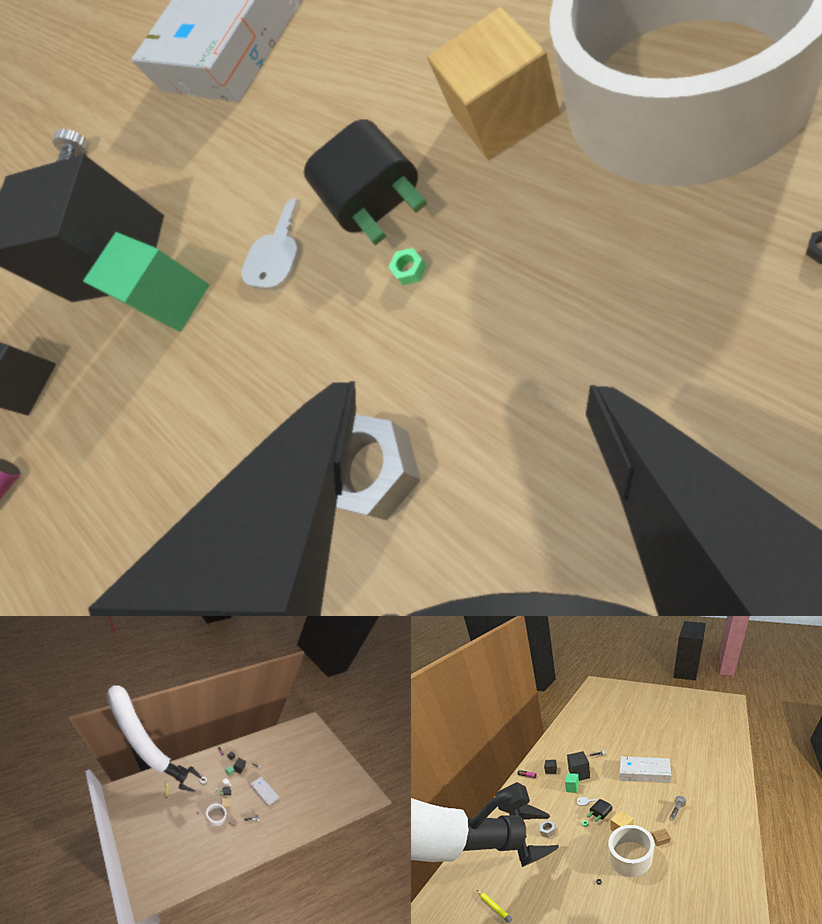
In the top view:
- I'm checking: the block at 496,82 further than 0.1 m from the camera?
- yes
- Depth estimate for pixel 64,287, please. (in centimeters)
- I'd say 31.1 cm.
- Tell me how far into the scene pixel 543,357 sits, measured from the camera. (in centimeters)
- Looks like 21.8 cm.
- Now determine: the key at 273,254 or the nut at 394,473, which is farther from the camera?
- The farther one is the key.
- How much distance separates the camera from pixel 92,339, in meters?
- It's roughly 0.309 m from the lens.
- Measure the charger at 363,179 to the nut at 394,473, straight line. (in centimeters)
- About 12.2 cm.
